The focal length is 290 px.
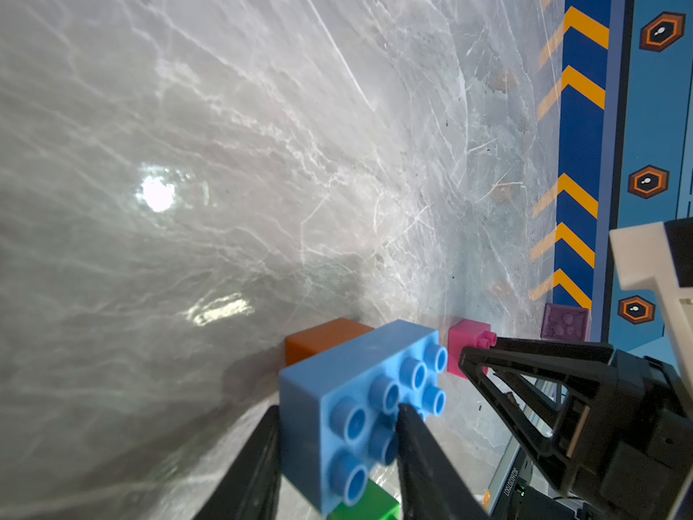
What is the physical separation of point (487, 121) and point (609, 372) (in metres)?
0.187

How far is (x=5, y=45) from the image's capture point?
56mm

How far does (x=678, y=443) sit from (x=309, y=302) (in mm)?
159

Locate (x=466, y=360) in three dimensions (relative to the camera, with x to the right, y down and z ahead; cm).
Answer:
(8.4, 6.6, 20.5)

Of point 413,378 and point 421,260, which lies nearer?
point 413,378

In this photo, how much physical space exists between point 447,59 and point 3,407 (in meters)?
0.239

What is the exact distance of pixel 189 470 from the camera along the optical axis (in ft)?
0.292

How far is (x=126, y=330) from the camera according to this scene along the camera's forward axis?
75mm

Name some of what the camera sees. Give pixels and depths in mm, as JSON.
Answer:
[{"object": "light-blue brick", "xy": [341, 374], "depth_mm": 84}, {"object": "orange brick", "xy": [322, 337], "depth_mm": 112}]

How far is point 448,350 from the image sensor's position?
0.218 metres

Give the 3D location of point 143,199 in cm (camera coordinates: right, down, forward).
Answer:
(-5.3, -1.5, 7.5)

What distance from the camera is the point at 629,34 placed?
1.452 feet

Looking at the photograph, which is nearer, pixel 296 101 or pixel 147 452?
pixel 147 452

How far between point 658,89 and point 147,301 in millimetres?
674

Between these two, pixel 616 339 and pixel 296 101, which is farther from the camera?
pixel 616 339

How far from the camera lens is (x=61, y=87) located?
6.2 centimetres

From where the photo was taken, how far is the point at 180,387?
85 mm

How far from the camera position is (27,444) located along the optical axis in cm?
6.3
